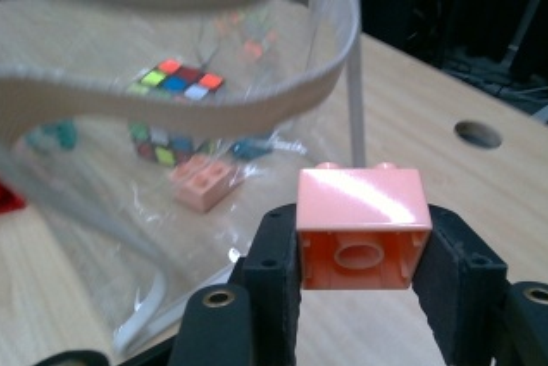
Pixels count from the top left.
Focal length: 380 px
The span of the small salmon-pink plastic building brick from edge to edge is 3 centimetres.
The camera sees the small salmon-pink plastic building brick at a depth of 9 centimetres.
